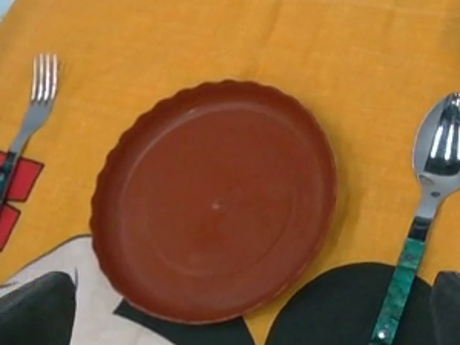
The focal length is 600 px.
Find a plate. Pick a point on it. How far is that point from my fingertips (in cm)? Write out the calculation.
Where the fingertips would meet: pixel (251, 284), depth ≈ 14.9 cm
Plate: pixel (216, 206), depth ≈ 41.2 cm
Ahead = object depth - fingertip depth = 41.2 - 14.9 = 26.3 cm
Right of the fingertips ≈ -3.0 cm
Down from the fingertips ≈ -1.8 cm
Straight-line distance = sqrt(ahead^2 + right^2 + down^2) = sqrt(26.3^2 + (-3.0)^2 + (-1.8)^2) = 26.5 cm
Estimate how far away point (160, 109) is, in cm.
44.2
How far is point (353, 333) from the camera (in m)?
0.354
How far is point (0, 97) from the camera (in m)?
0.516
